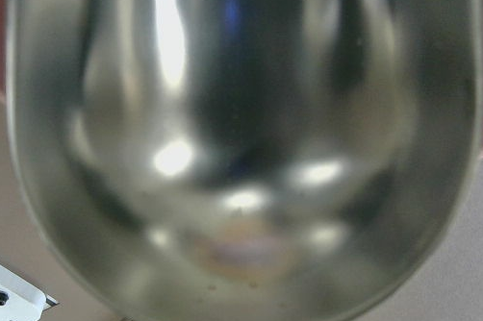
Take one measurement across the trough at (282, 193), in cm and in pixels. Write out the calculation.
True span ≈ 11.6 cm
Edges: (23, 193), (462, 193)
Apparent span = 462 − 23 = 439 px
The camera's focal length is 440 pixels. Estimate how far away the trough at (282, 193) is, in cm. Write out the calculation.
Depth = focal length × true span ÷ apparent span = 440 × 11.6 ÷ 439 = 11.6 cm
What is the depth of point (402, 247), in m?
0.115
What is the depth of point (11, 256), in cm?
33.8
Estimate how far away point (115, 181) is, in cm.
11.4
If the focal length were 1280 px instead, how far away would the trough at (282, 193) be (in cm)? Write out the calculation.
Depth = focal length × true span ÷ apparent span = 1280 × 11.6 ÷ 439 = 33.8 cm
